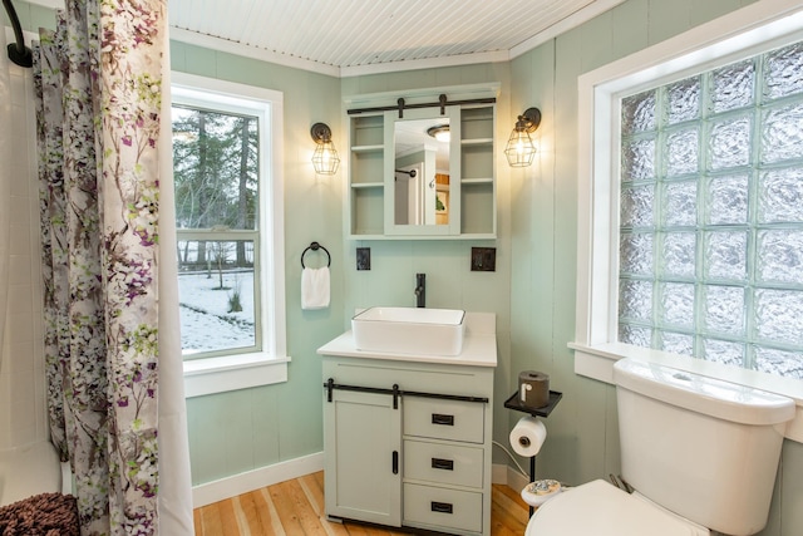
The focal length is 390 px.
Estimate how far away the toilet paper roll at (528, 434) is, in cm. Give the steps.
Endpoints: (528, 415), (528, 457)
Real span ≈ 17.7 cm
Apparent span = 457 - 415 = 42 px
Distance = focal length · real span / apparent span = 390 · 17.7 / 42 = 164.4 cm
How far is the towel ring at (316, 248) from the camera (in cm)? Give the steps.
Endpoints: (300, 257), (331, 257)
Real span ≈ 18.2 cm
Apparent span = 331 - 300 = 31 px
Distance = focal length · real span / apparent span = 390 · 18.2 / 31 = 229.0 cm
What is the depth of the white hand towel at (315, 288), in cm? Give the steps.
Endpoints: (315, 268), (315, 309)
Real span ≈ 23.6 cm
Apparent span = 309 - 268 = 41 px
Distance = focal length · real span / apparent span = 390 · 23.6 / 41 = 224.5 cm
